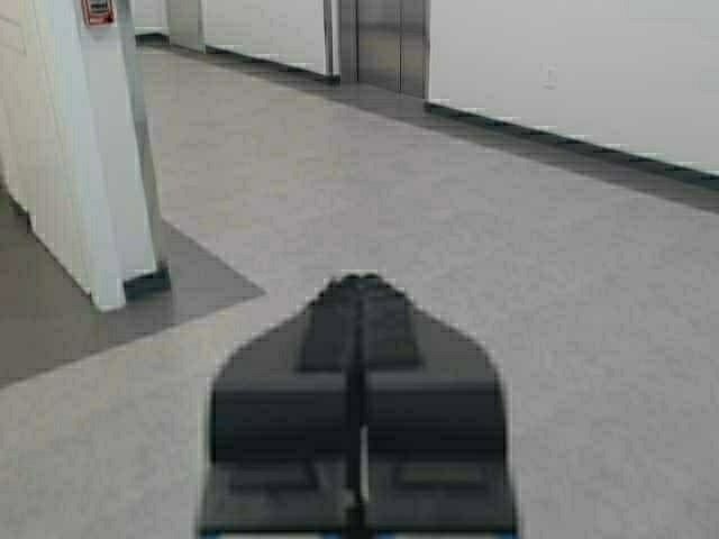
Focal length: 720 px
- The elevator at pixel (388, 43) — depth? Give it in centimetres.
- 482.7 centimetres
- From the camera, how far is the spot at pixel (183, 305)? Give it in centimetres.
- 240.1 centimetres
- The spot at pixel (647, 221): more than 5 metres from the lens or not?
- No
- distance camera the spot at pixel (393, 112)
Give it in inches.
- 176.1 inches
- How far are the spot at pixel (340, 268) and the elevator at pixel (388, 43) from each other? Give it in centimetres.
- 270.3 centimetres
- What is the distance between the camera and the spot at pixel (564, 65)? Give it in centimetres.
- 357.5 centimetres
